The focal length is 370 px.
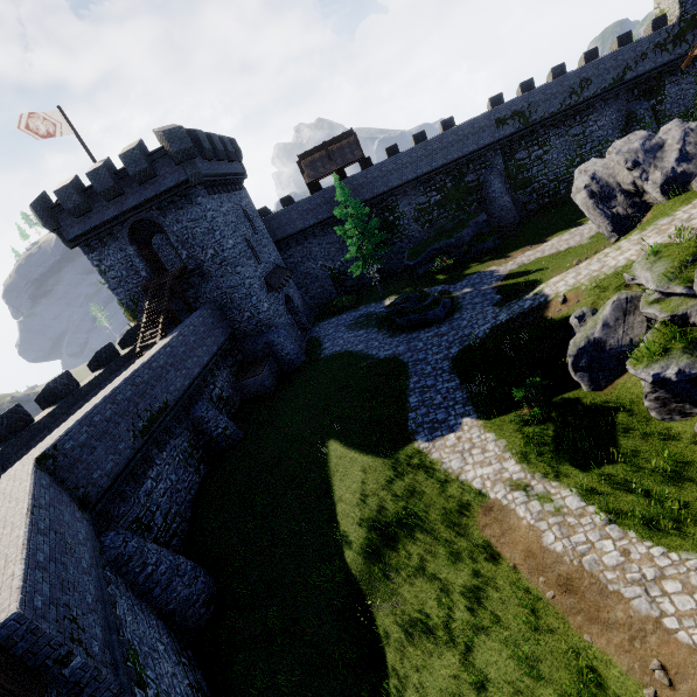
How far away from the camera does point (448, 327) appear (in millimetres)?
21996

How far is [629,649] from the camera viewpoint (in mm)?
7873

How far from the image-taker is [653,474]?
9860mm

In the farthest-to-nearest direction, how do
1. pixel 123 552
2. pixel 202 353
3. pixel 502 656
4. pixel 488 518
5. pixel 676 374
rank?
pixel 202 353 → pixel 123 552 → pixel 488 518 → pixel 676 374 → pixel 502 656

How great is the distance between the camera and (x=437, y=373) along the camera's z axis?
745 inches

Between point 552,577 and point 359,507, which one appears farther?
point 359,507

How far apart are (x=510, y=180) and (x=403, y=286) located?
1551 cm

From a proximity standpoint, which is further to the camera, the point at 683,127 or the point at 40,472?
the point at 683,127

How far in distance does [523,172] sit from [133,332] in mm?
36409

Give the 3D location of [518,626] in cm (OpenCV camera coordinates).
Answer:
(432, 704, 948)

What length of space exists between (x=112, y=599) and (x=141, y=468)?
7447 mm

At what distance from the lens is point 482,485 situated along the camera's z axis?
1237 cm

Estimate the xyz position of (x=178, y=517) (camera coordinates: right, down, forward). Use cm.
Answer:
(-791, 786, 1759)

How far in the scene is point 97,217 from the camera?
969 inches

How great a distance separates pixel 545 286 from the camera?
1780 cm

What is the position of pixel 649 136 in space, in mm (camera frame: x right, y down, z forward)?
(14602, -10306, 17741)

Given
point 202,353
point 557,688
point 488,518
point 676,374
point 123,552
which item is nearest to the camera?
point 557,688

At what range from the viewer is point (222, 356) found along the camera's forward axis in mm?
25803

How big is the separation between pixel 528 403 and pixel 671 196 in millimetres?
11445

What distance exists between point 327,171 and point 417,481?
103 feet

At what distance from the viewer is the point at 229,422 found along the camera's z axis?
22.1 m

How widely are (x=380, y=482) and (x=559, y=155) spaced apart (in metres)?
36.2

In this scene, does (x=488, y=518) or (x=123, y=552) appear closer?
(x=488, y=518)
